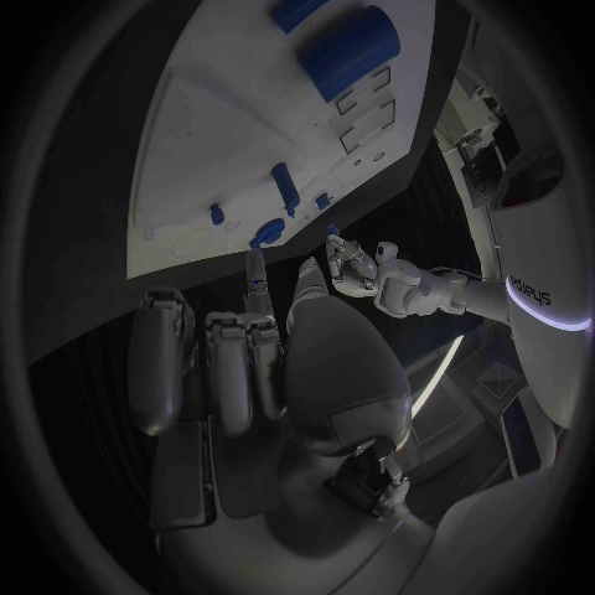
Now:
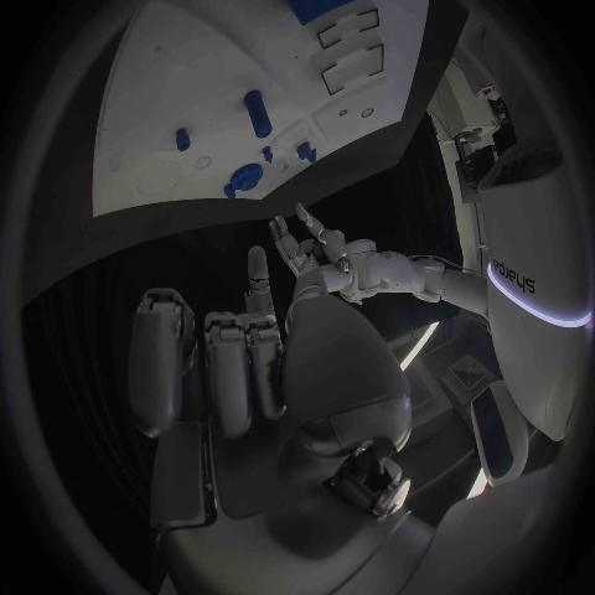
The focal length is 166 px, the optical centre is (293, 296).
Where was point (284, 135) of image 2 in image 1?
[305, 191]
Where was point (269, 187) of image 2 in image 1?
[290, 234]
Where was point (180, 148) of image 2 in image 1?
[215, 222]
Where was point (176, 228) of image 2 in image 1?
[205, 280]
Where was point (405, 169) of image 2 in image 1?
[414, 187]
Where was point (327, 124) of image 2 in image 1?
[343, 174]
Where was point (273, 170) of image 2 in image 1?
[294, 221]
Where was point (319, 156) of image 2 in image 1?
[335, 201]
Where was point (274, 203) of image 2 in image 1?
[294, 247]
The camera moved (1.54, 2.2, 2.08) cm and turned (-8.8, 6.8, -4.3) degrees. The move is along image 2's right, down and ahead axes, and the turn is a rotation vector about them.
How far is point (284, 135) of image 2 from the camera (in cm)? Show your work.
Match in image 1: (305, 191)
Lens distortion: too large to triangulate
Depth ~ 20.6 cm
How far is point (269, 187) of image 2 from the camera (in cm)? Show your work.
Match in image 1: (290, 234)
Lens distortion: too large to triangulate
Depth ~ 38.5 cm
